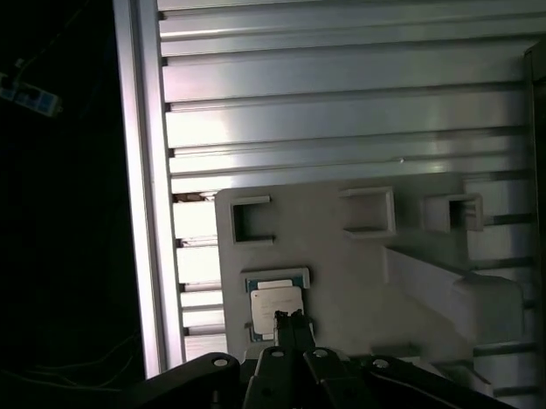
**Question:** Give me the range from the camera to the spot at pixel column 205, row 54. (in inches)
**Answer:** 11.9 inches.

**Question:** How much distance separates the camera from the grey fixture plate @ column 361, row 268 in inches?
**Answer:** 11.8 inches.

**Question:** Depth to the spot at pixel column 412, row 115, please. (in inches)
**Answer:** 12.0 inches.

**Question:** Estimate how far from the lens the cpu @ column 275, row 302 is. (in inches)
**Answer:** 11.2 inches.

